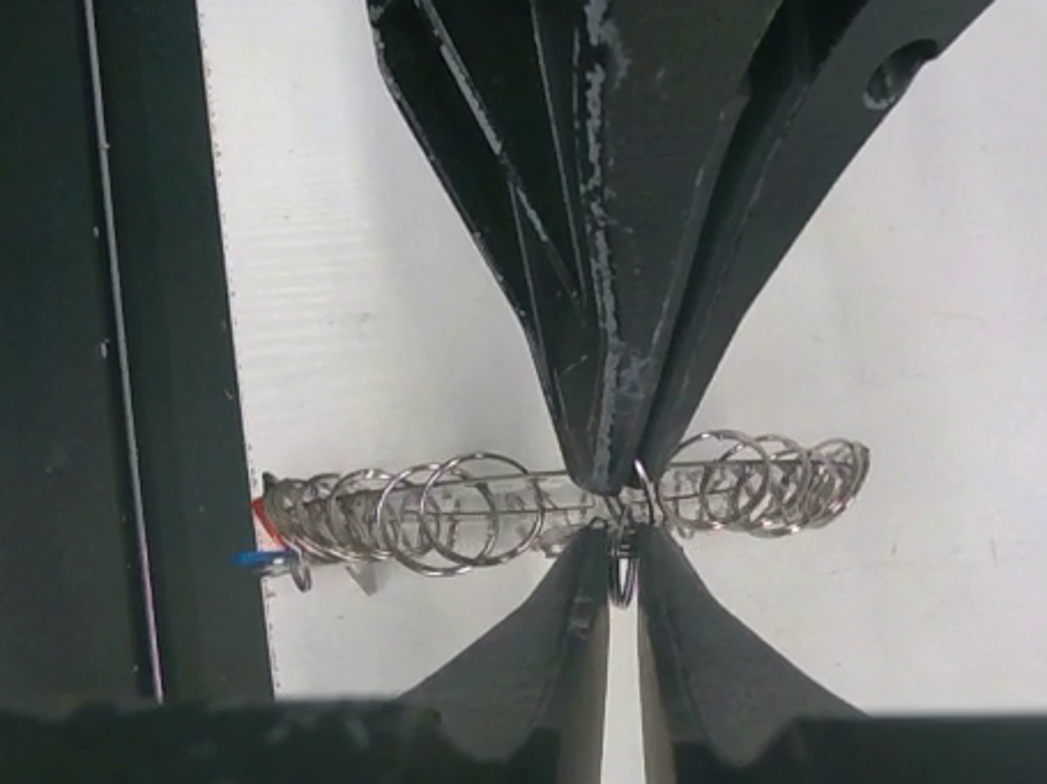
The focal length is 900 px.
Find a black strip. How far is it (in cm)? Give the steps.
Location: (162, 185)
Opposite edges: (122, 295), (225, 283)
Apparent size = sqrt((225 - 122)**2 + (295 - 283)**2) = 104 px
Actual size ~ 3.2 cm
Depth = focal length * actual size / apparent size = 900 * 3.2 / 104 = 27.7 cm
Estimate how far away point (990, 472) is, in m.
0.355
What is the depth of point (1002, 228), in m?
0.373
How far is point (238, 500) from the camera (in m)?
0.292
